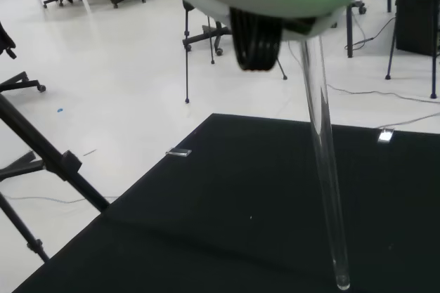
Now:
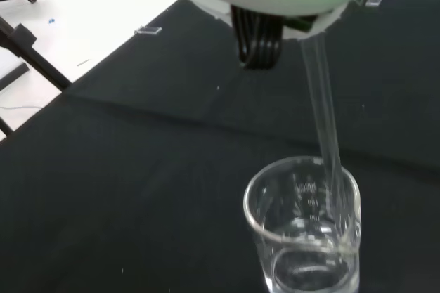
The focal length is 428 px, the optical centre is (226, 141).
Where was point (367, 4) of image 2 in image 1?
[379, 140]
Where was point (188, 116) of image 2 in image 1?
[225, 248]
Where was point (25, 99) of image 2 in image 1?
[30, 188]
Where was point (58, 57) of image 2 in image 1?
[65, 146]
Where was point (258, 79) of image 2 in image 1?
[287, 211]
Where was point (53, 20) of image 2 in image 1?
[62, 109]
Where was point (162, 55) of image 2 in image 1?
[194, 179]
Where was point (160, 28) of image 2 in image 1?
[190, 150]
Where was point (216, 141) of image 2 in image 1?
[255, 277]
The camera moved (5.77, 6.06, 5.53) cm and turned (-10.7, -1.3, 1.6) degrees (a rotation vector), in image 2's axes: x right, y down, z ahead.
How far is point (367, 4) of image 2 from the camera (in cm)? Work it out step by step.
In image 1: (379, 140)
Lens distortion: small
Without the rotation = (379, 140) rotated by (10.7, 1.3, -1.6) degrees = (392, 54)
Shift in y = 54 - 4 = 50 px
Pixels from centre = 54 - 141 = -87 px
Depth = (focal length * move down - pixels from centre * move ahead) / shift = (428 * 6.06 - (-87) * 5.53) / 50 = (2593.68 - (-481.11)) / 50 = 3074.79 / 50 = 61.5 cm
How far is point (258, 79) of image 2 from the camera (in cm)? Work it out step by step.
In image 1: (287, 211)
Lens distortion: small
Without the rotation = (287, 211) rotated by (10.7, 1.3, -1.6) degrees = (297, 129)
Shift in y = 129 - 79 = 50 px
Pixels from centre = 129 - 141 = -12 px
Depth = (focal length * move down - pixels from centre * move ahead) / shift = (428 * 6.06 - (-12) * 5.53) / 50 = (2593.68 - (-66.36)) / 50 = 2660.04 / 50 = 53.2 cm
